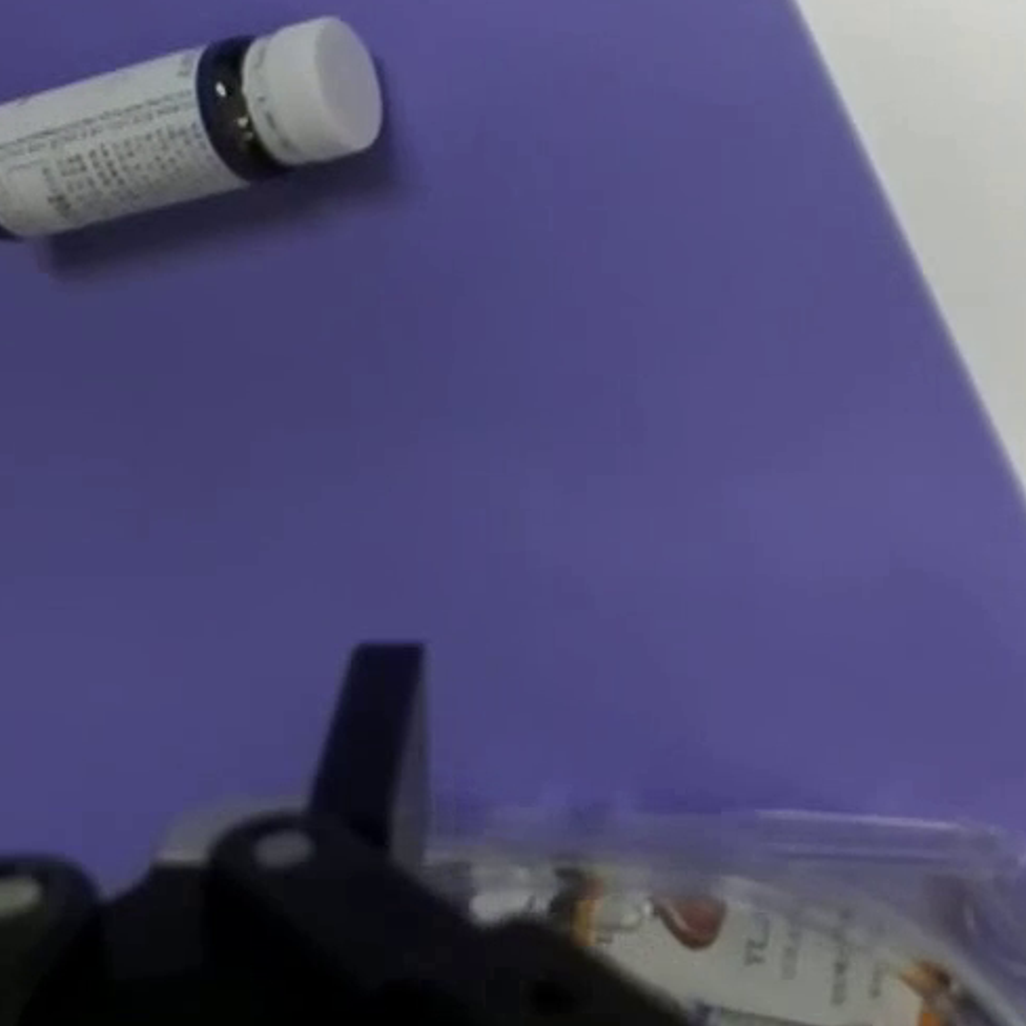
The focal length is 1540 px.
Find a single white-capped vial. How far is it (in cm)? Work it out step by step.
Pixel: (131, 146)
Opposite edges: (145, 61), (187, 204)
Size in the image = sqrt((187 - 145)^2 + (204 - 61)^2) = 149 px
True size ≈ 2.4 cm
Depth = focal length * true size / size in the image = 1540 * 2.4 / 149 = 24.8 cm
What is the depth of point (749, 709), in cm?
25.5
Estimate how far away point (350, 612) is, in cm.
28.3
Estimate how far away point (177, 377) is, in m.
0.292
